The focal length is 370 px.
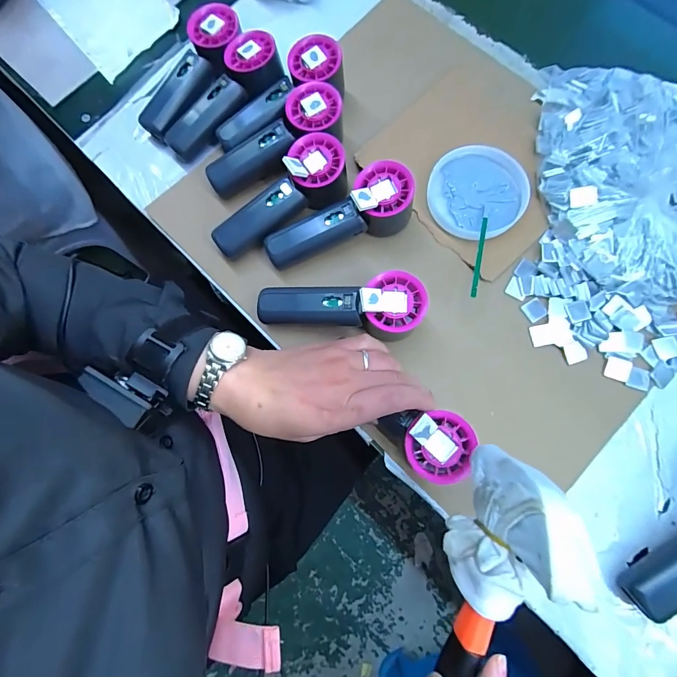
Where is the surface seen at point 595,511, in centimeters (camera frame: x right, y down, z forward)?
(23.2, 15.6, 33.2)

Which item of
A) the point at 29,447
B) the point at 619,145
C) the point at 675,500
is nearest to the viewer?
the point at 29,447

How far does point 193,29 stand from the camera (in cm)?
40.8

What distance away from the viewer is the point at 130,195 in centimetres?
42.4

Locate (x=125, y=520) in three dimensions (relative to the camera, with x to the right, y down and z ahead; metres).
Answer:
(-0.111, 0.095, 0.193)

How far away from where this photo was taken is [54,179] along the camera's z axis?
0.675 meters

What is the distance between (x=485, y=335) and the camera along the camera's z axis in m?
0.367

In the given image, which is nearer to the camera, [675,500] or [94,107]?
[675,500]

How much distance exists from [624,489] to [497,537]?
0.692ft

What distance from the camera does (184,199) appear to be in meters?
0.407

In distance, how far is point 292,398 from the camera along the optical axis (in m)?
0.275

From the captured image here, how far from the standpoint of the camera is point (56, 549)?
165 mm

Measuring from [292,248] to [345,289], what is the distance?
0.073 metres

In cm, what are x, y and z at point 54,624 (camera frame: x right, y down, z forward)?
(-11.8, 11.8, 15.2)

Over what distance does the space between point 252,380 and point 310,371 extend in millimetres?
45

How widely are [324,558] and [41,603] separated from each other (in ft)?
3.202

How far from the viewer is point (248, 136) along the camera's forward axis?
39.1cm

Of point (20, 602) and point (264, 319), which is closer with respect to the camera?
point (20, 602)

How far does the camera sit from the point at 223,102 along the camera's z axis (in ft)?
1.338

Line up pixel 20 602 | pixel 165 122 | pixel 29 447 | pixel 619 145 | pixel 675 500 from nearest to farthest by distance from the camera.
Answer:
pixel 20 602 < pixel 29 447 < pixel 675 500 < pixel 619 145 < pixel 165 122

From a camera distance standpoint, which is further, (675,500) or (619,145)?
(619,145)

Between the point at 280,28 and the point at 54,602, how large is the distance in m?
0.606

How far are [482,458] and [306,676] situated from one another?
1.045 metres
